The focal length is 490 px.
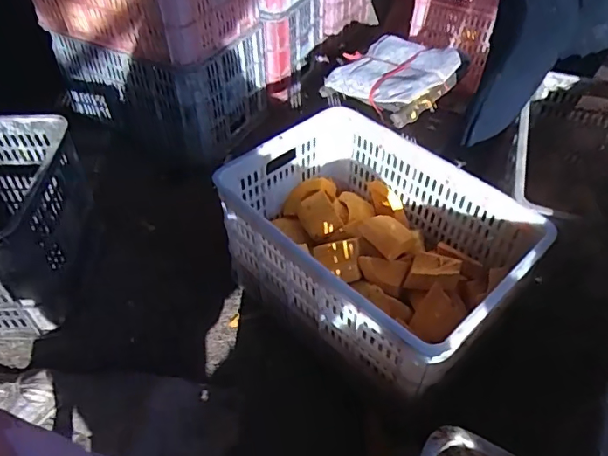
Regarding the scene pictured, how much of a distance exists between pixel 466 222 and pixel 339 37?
1500mm

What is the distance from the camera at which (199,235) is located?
1.280m

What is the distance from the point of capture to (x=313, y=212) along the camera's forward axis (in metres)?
1.074

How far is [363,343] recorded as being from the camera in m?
0.806

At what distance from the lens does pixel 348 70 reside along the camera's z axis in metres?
1.325

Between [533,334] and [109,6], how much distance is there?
1.278m

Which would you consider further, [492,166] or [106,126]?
[106,126]

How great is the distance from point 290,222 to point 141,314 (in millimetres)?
501

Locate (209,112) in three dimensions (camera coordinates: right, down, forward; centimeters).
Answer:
(-26.4, -32.2, 137.5)

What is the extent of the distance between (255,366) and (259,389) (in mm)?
47

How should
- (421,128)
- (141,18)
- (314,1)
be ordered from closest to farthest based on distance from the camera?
(141,18) → (421,128) → (314,1)

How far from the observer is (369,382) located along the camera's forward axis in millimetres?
891

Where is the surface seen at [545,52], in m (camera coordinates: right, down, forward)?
(0.485, -0.352, 0.993)

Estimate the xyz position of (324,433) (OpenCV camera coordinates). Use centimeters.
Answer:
(3.6, 36.1, 86.6)

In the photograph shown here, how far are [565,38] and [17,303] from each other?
1162mm

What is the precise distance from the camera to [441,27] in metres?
1.826

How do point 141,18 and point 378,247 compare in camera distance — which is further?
point 141,18

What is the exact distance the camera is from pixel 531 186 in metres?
1.500

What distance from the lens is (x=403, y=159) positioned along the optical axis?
1.043 m

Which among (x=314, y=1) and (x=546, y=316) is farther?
(x=314, y=1)

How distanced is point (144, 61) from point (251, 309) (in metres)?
0.712

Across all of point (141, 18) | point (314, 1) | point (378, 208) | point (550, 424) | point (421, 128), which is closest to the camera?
point (550, 424)

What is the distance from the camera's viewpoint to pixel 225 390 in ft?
3.052
